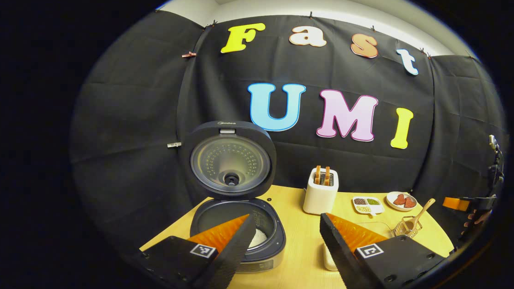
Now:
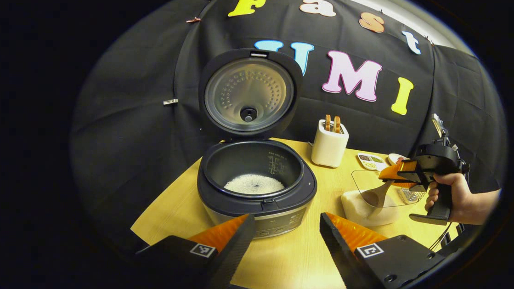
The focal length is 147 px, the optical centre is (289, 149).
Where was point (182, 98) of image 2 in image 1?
[184, 142]
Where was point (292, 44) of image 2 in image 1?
[284, 87]
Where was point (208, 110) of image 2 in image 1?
[196, 175]
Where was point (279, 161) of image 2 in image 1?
[262, 218]
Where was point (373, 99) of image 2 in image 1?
[370, 138]
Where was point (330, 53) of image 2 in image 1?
[322, 92]
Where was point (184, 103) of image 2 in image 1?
[186, 148]
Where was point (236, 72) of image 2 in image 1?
[214, 146]
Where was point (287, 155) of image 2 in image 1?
[266, 214]
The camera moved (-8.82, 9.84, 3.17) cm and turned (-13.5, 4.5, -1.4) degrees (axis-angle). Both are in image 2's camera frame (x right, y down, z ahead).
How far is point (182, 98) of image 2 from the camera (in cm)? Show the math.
Same point in image 1: (184, 142)
Lens distortion: too large to triangulate
Depth by eye ≈ 67.6 cm
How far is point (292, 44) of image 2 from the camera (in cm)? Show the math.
Same point in image 1: (284, 87)
Lens distortion: too large to triangulate
Depth by eye ≈ 61.8 cm
